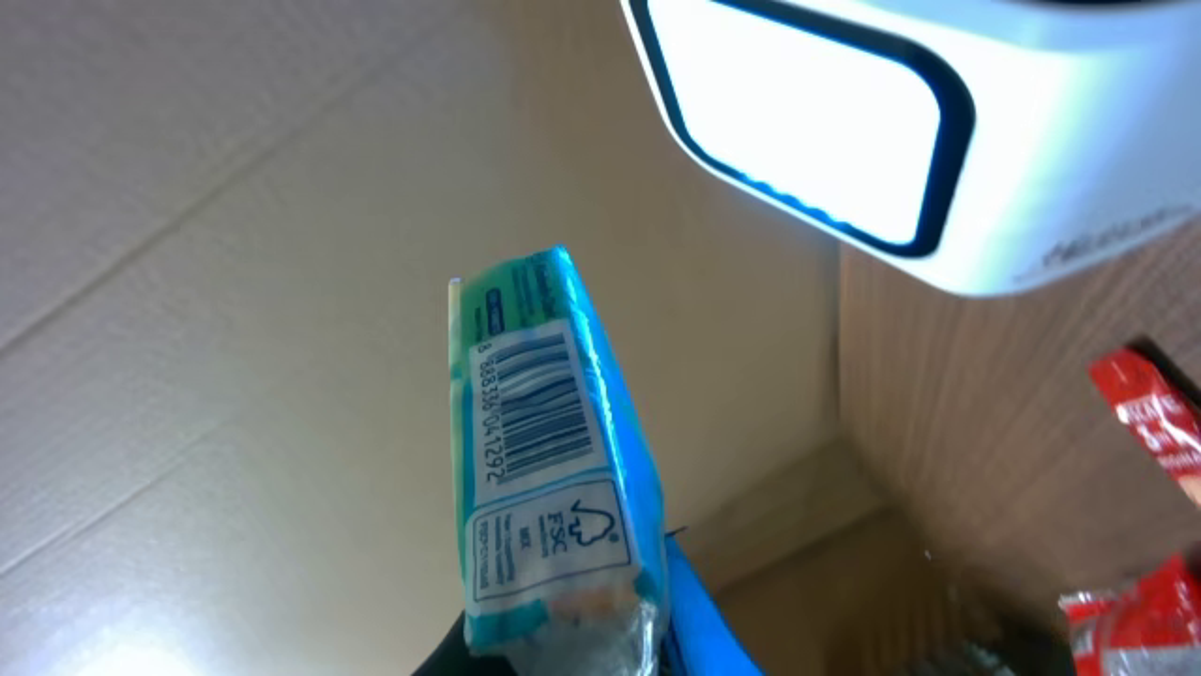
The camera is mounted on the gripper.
- camera depth of the snack bag at (x=556, y=479): 7.3 centimetres
- the barcode at (x=545, y=423) real width: 1.1 centimetres
- the red snack bar at (x=1153, y=410) range from camera: 20.0 centimetres
- the barcode at (x=545, y=423) depth estimate: 7.9 centimetres
